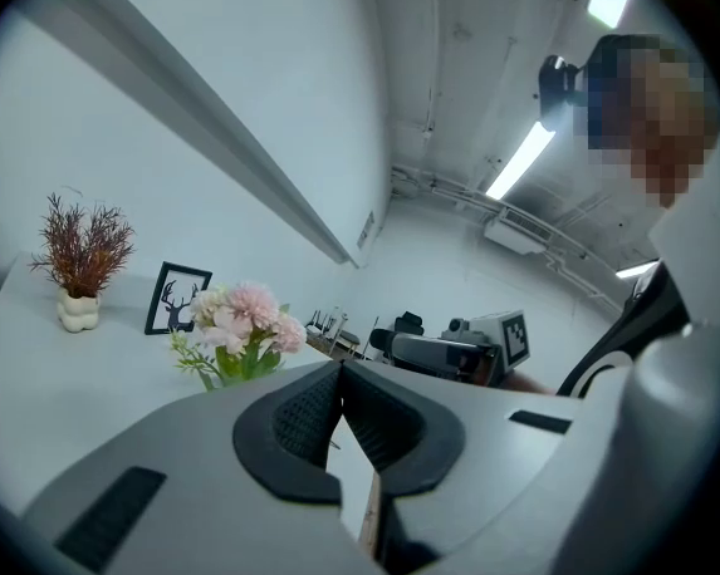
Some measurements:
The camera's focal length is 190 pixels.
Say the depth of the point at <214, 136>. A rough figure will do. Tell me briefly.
That's 0.5 meters.
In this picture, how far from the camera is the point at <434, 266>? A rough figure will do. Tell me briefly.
3.1 meters.
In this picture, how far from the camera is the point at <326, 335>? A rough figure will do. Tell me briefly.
Estimated at 2.5 meters.
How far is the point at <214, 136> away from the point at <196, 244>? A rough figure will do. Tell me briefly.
Estimated: 0.5 meters.
